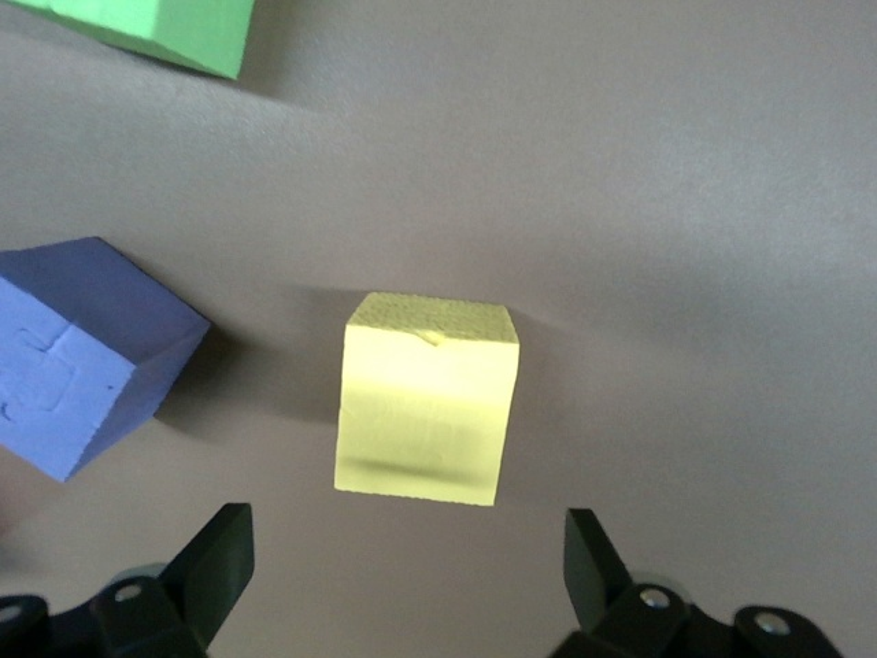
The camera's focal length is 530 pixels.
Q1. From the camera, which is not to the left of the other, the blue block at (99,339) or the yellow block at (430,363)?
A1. the yellow block

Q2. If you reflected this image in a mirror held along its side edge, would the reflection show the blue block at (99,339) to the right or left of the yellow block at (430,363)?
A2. right

